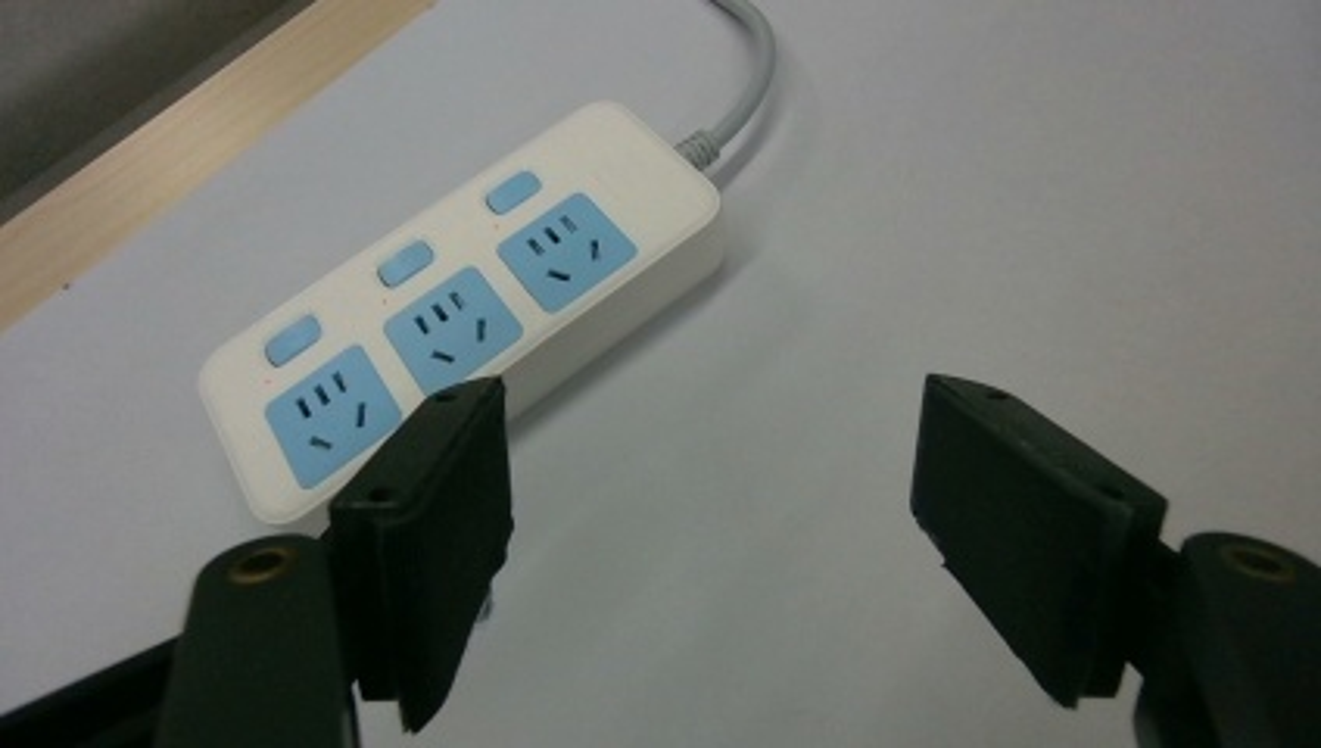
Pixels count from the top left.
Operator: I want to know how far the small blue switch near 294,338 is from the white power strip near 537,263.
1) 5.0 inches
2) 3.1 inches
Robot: 2) 3.1 inches
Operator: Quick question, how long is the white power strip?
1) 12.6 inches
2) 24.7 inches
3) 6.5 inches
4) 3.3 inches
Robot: 3) 6.5 inches
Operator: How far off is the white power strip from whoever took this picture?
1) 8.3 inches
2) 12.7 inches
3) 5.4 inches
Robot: 1) 8.3 inches
